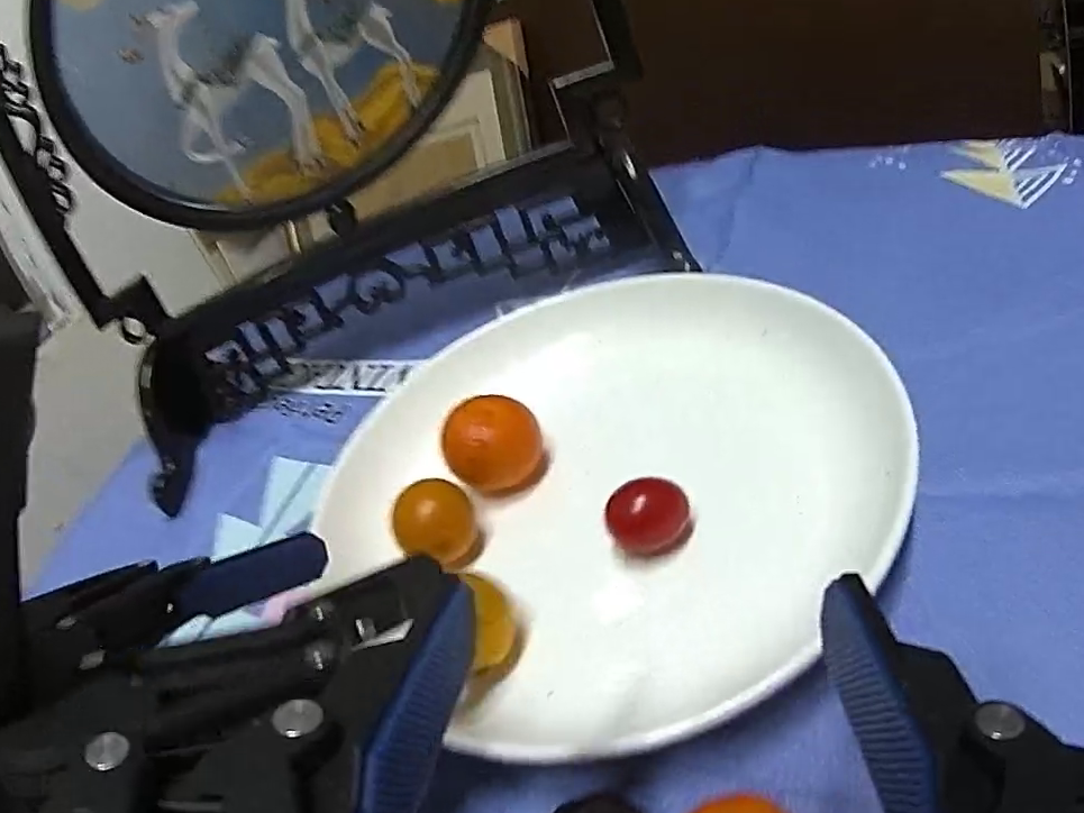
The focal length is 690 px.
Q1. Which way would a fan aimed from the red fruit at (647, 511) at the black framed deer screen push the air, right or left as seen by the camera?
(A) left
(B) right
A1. A

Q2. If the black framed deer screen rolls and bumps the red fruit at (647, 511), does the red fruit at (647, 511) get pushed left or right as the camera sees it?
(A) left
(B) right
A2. B

